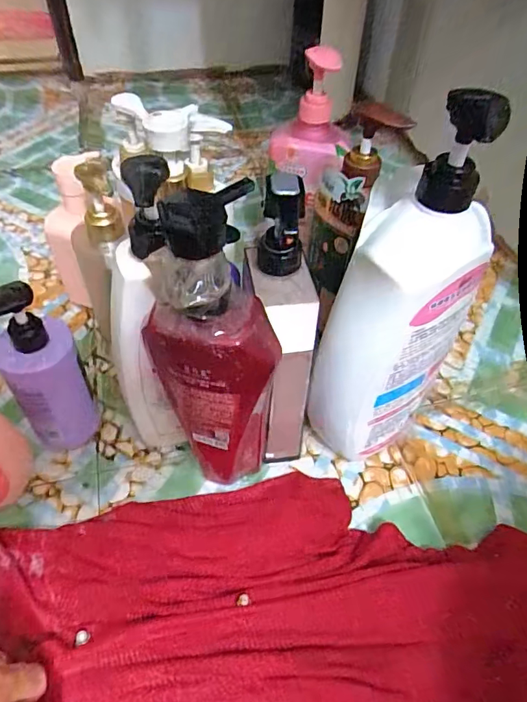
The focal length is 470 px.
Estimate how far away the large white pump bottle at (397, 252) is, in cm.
36.8
